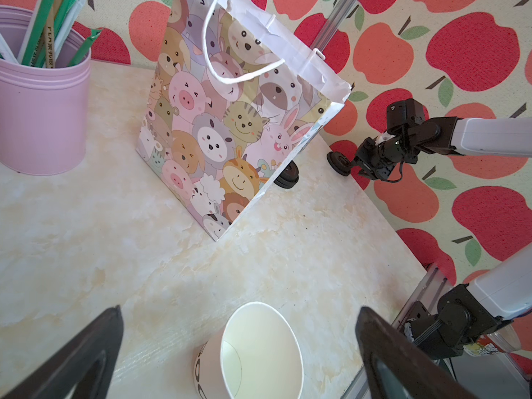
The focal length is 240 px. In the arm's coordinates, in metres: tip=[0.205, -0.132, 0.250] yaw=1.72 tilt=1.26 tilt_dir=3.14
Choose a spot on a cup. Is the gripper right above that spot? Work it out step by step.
Cup: pixel (249, 363)
Where the gripper would land: (136, 387)
Gap right in the picture ≈ 0.132 m
Gap up in the picture ≈ 0.026 m
Picture right, in the arm's axes = (cos(yaw), sin(yaw)) = (cos(1.72), sin(1.72)) = (-0.149, 0.989)
Picture up, in the arm's axes = (-sin(yaw), cos(yaw)) = (-0.989, -0.149)
Move = gap right × picture right + gap up × picture up = 0.132 × (-0.149, 0.989) + 0.026 × (-0.989, -0.149) = (-0.045, 0.127) m
Target = tip + move = (0.205, -0.132) + (-0.045, 0.127) = (0.160, -0.005) m
Distance to move = √((-0.045)² + 0.127²) = 0.135 m
Lined up (within 0.02 m)? 0.135 ≥ 0.02, so no
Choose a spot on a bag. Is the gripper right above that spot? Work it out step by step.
Bag: pixel (247, 94)
Where the gripper would land: (136, 387)
Gap right in the picture ≈ 0.026 m
Gap up in the picture ≈ 0.225 m
Picture right, in the arm's axes = (cos(yaw), sin(yaw)) = (cos(1.72), sin(1.72)) = (-0.149, 0.989)
Picture up, in the arm's axes = (-sin(yaw), cos(yaw)) = (-0.989, -0.149)
Move = gap right × picture right + gap up × picture up = 0.026 × (-0.149, 0.989) + 0.225 × (-0.989, -0.149) = (-0.226, -0.008) m
Target = tip + move = (0.205, -0.132) + (-0.226, -0.008) = (-0.021, -0.140) m
Distance to move = √((-0.226)² + (-0.008)²) = 0.226 m
Lined up (within 0.02 m)? 0.226 ≥ 0.02, so no
